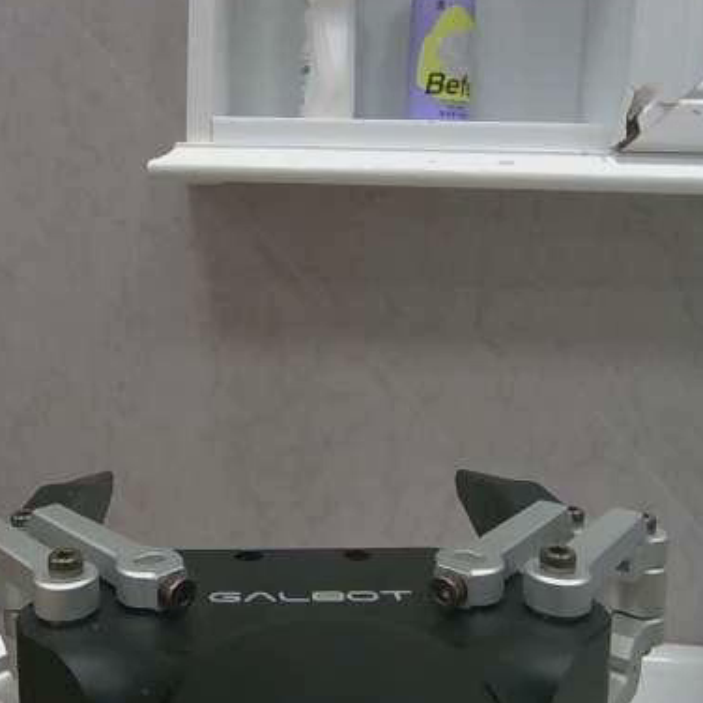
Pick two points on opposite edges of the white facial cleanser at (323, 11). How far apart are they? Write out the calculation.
True span ~ 3.5 cm
Opposite edges: (305, 11), (355, 12)
Span in the image = sqrt((355 - 305)**2 + (12 - 11)**2) = 50 px
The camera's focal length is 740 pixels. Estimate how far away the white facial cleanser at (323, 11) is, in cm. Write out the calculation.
Depth = focal length * true span / span in the image = 740 * 3.5 / 50 = 51.8 cm
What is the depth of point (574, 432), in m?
0.58
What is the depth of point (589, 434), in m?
0.58
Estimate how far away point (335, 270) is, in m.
0.59
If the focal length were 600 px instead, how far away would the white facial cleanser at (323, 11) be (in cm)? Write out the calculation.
Depth = focal length * true span / span in the image = 600 * 3.5 / 50 = 42.0 cm
